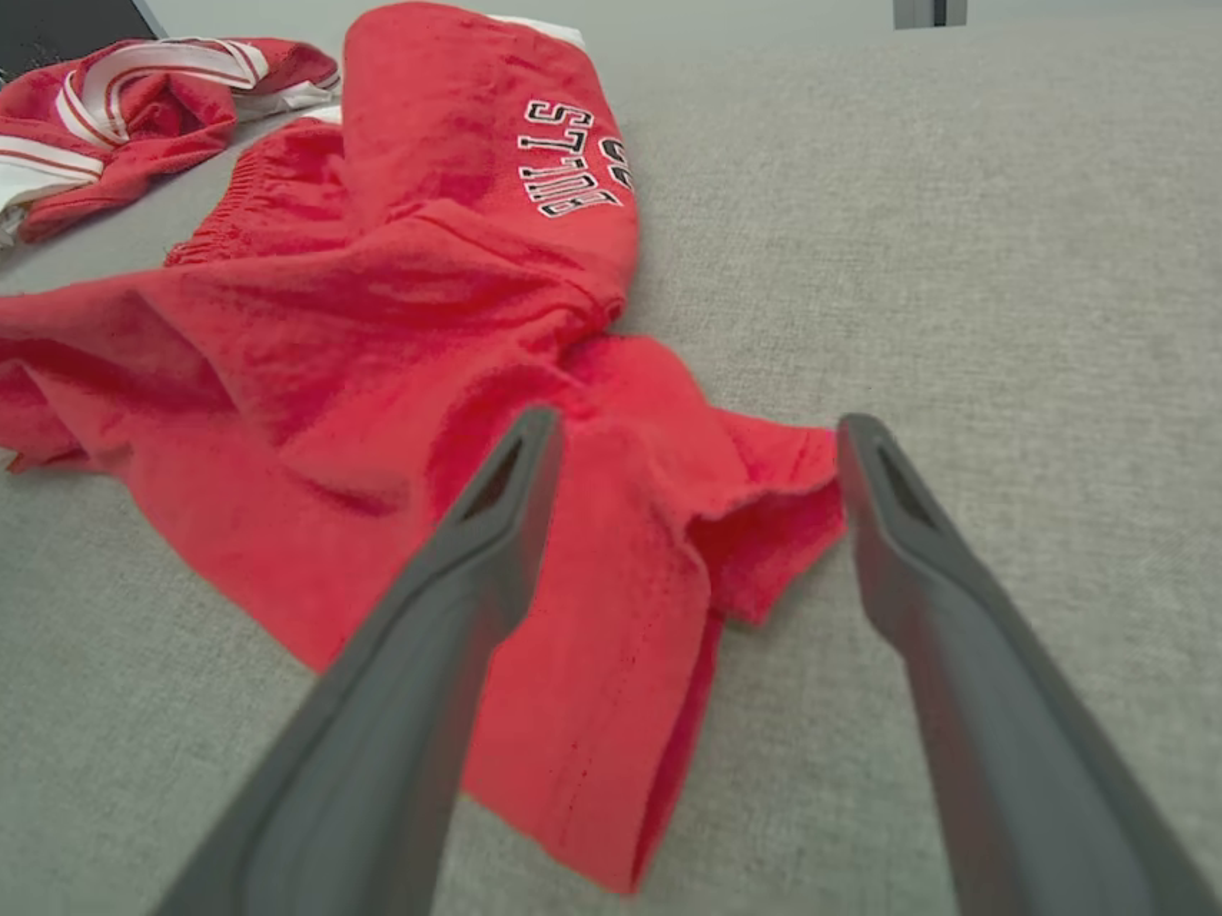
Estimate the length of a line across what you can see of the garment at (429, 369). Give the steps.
Actual size ≈ 20.3 cm
Opposite edges: (262, 623), (604, 104)
Apparent size = √((604 − 262)² + (623 − 104)²) = 622 px
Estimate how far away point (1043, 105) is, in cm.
25.8
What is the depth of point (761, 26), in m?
0.659
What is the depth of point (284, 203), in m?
0.268
